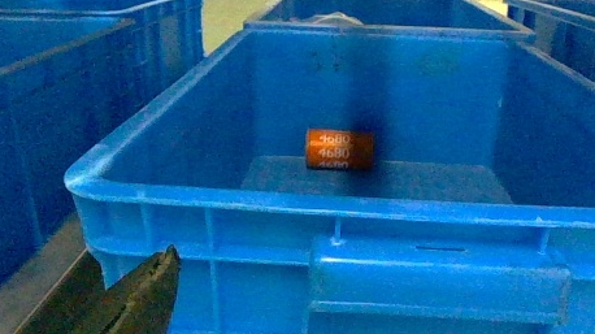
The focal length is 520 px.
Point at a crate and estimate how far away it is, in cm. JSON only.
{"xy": [520, 183], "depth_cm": 53.5}
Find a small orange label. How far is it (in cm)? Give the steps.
Location: (330, 148)
Edges: (305, 148), (373, 152)
Size in the image = √((373 − 305)² + (152 − 148)²) = 68 px
Real size ≈ 7.8 cm
Depth = focal length × real size ÷ size in the image = 520 × 7.8 ÷ 68 = 59.6 cm
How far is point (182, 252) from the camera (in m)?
0.221
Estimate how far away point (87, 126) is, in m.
0.531
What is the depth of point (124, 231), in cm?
22.3
